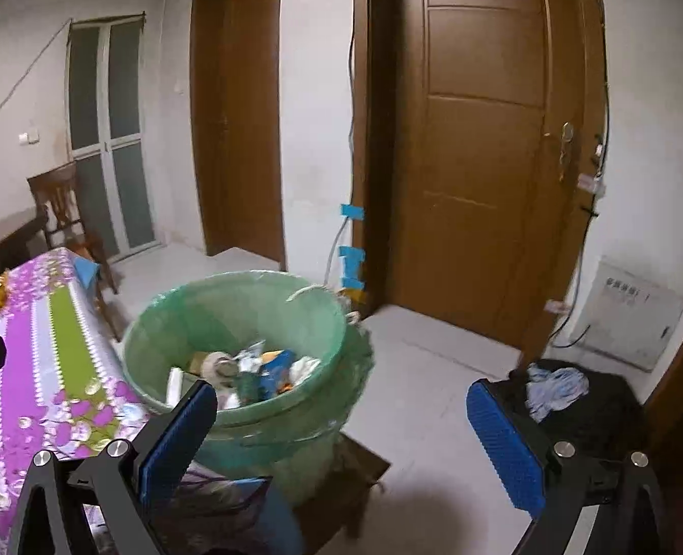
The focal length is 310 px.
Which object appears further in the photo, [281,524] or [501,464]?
[281,524]

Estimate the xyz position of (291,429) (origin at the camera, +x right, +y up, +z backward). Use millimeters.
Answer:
(-39, -118, -222)

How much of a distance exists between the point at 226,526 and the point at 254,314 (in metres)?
0.294

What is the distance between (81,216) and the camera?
1694 mm

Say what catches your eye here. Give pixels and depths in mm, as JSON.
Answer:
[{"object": "low stool", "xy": [352, 475], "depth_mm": 405}, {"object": "brown door", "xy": [485, 138], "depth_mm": 1083}, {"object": "pale cloth", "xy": [557, 387], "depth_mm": 840}]

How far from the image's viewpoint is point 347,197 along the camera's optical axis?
1.300m

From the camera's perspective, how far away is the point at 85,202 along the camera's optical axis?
1.778 m

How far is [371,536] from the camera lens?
626mm

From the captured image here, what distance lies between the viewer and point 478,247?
1.270 metres

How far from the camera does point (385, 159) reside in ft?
4.187

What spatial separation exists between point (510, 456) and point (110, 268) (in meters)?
2.784

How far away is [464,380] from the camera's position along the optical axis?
115.0cm

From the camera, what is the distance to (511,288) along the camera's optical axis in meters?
1.236

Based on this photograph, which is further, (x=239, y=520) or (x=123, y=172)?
(x=123, y=172)

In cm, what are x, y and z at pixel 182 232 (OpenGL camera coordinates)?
(-132.7, 39.0, -237.5)

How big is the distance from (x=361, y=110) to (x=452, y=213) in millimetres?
577

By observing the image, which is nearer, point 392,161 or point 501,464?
point 501,464

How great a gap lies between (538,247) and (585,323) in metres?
0.384
